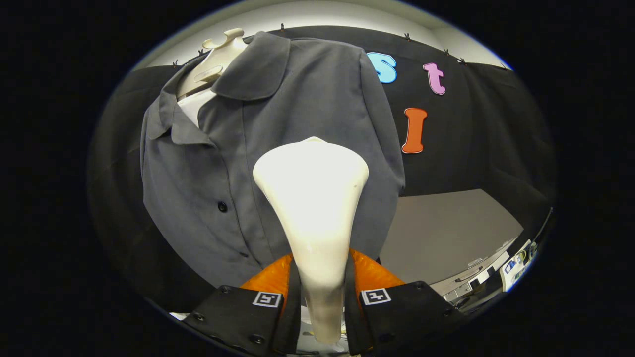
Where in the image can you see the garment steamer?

(312, 198)

